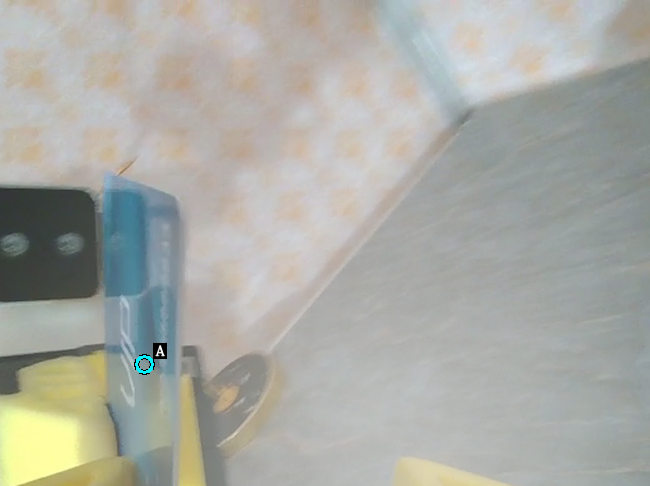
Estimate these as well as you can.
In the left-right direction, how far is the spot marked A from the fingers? Left 20 mm
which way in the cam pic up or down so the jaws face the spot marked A Up
